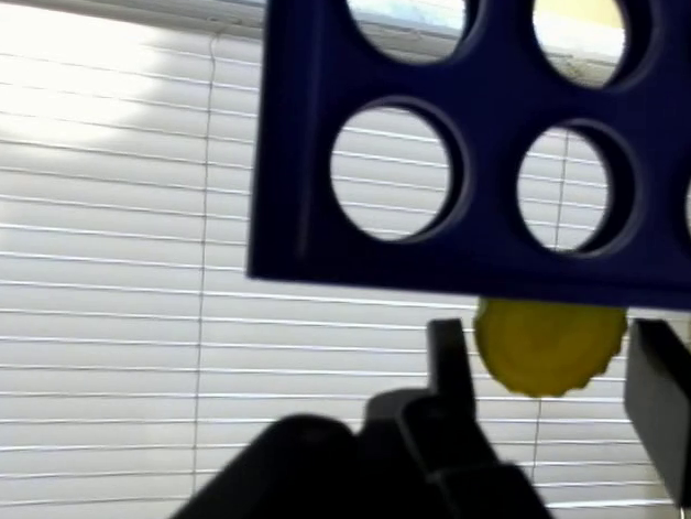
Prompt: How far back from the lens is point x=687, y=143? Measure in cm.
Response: ~15.4 cm

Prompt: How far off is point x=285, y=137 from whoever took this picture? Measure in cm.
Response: ~14.2 cm

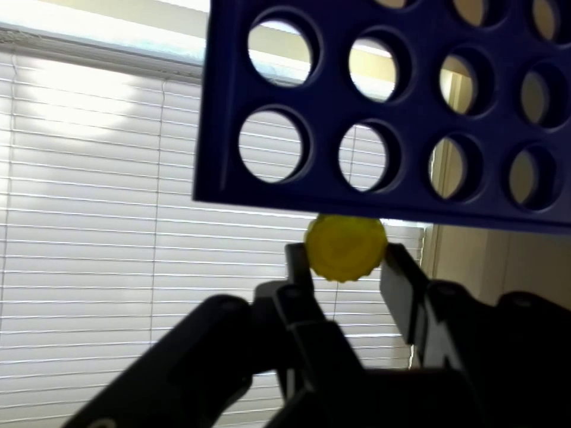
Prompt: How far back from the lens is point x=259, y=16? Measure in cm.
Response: ~14.3 cm

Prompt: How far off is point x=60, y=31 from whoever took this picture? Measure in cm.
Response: ~59.2 cm

